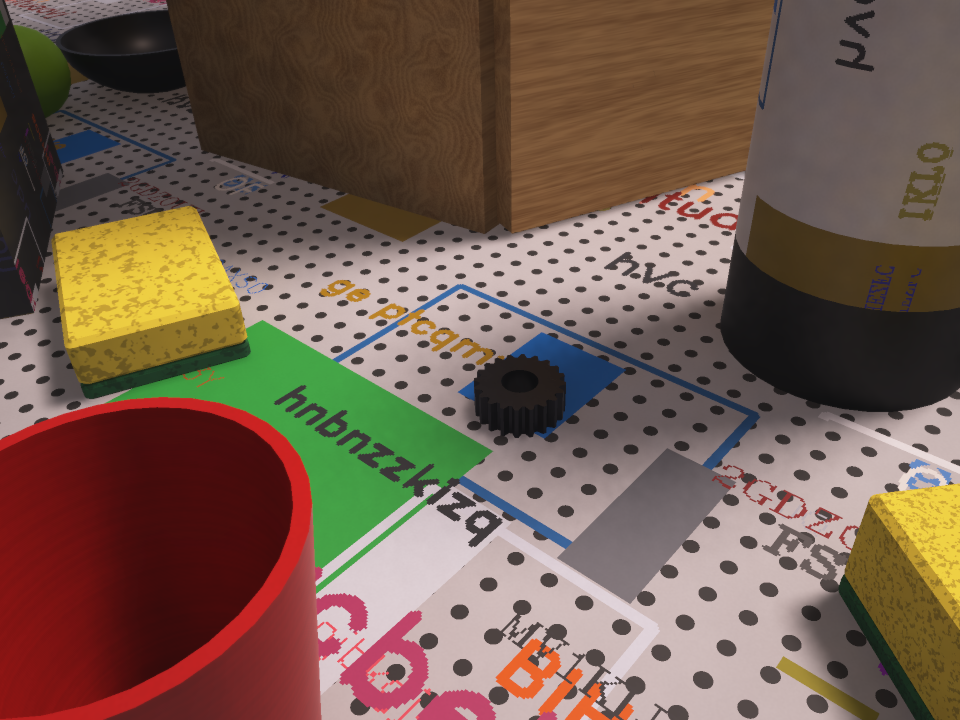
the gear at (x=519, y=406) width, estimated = 1.2 in
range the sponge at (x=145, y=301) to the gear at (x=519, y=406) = 5.6 in
